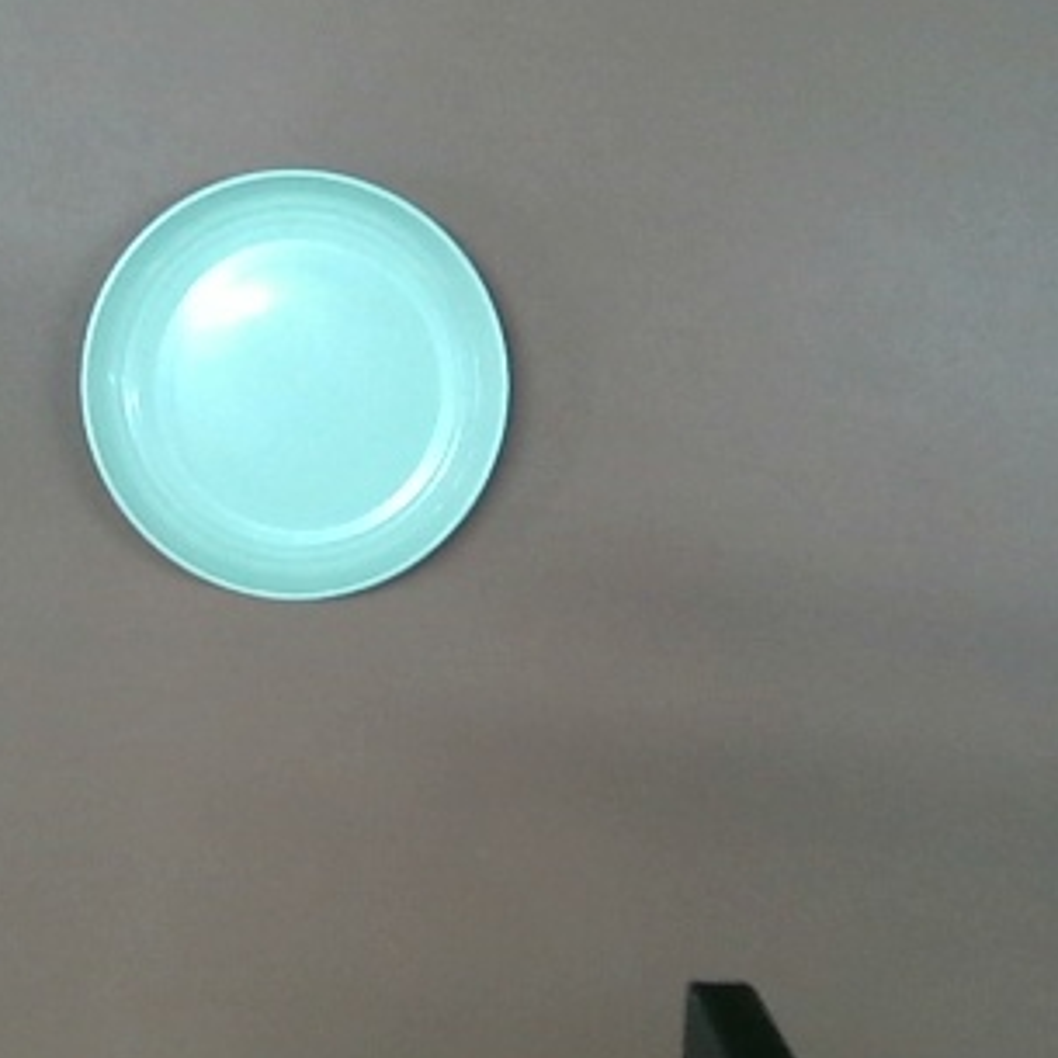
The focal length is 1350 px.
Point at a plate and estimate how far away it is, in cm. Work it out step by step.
Position in the image: (300, 362)
Edge pixels: (296, 171), (296, 598)
Span in the image = 598 - 171 = 427 px
True span ≈ 19.9 cm
Depth = focal length × true span / span in the image = 1350 × 19.9 / 427 = 62.9 cm
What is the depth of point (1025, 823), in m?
0.692
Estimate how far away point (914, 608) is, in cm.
67.4
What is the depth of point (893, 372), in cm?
65.6
